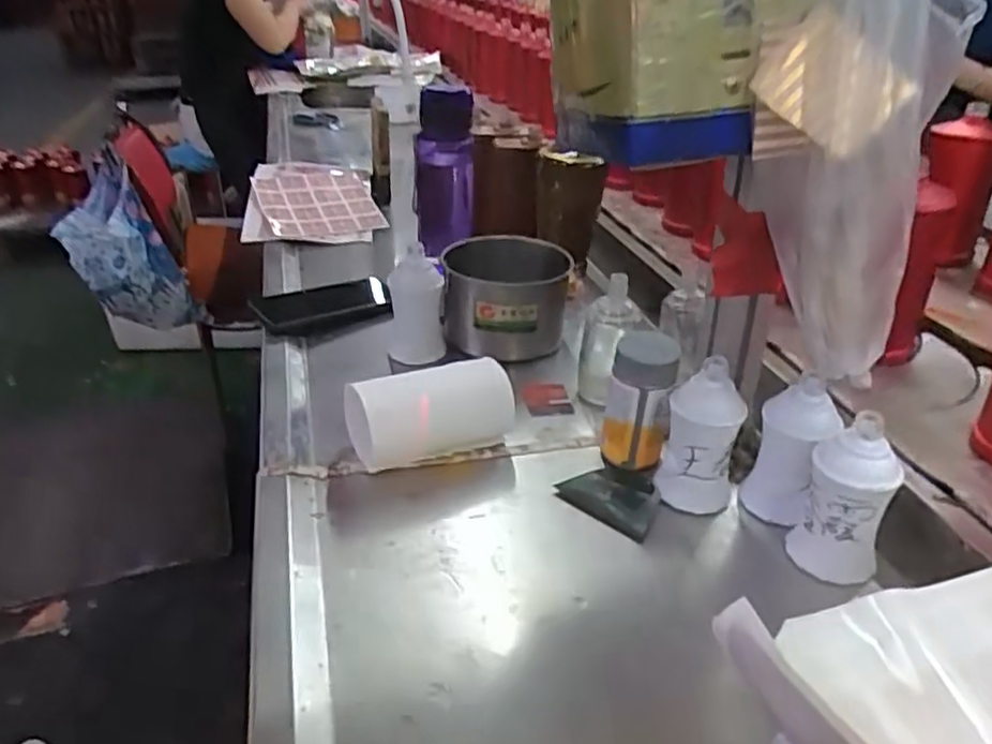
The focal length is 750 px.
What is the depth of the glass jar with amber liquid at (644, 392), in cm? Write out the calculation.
Opposite edges: (651, 330), (627, 469)
Actual span ≈ 11.8 cm
Apparent span = √((651 - 627)² + (469 - 330)²) = 141 px
Depth = focal length × actual span / apparent span = 750 × 11.8 / 141 = 62.8 cm
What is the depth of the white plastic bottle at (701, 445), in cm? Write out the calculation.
Opposite edges: (718, 355), (688, 513)
Actual span ≈ 12.4 cm
Apparent span = √((718 - 688)² + (513 - 355)²) = 161 px
Depth = focal length × actual span / apparent span = 750 × 12.4 / 161 = 57.8 cm
